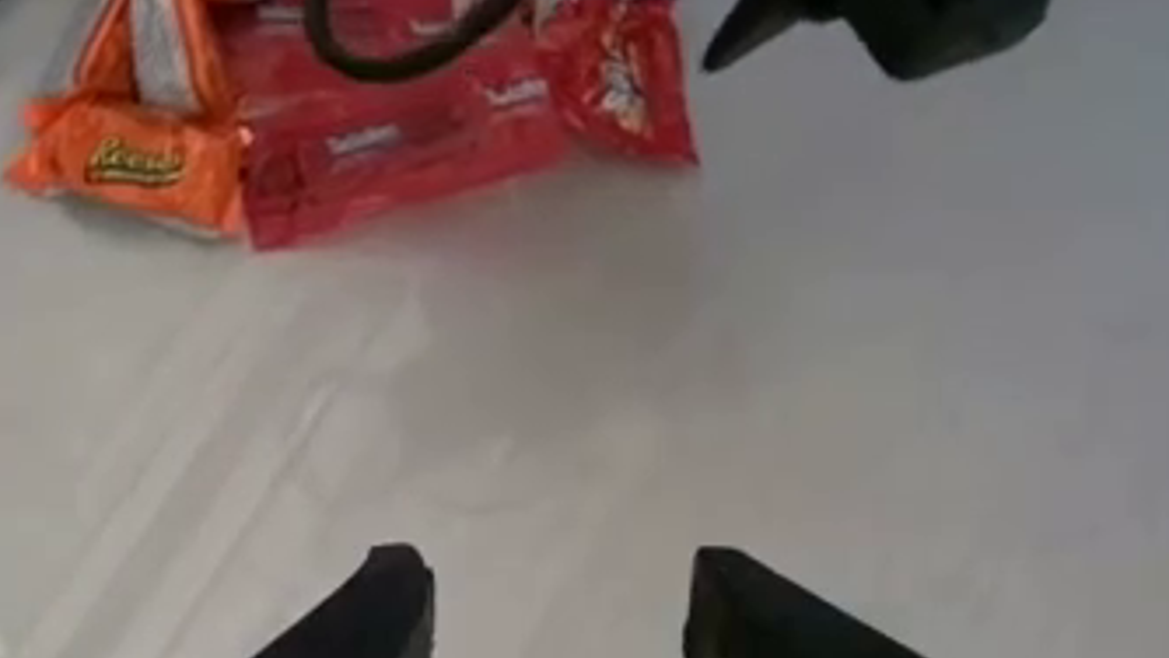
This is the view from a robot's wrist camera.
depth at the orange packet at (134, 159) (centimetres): 37.5
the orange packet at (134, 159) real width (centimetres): 3.4
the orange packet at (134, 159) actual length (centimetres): 7.0
